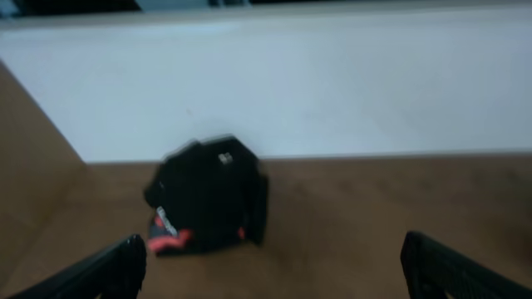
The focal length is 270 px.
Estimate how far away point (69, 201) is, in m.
0.682
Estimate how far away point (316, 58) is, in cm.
54.3
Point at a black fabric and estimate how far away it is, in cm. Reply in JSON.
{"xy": [208, 188], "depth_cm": 52.1}
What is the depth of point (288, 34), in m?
0.511
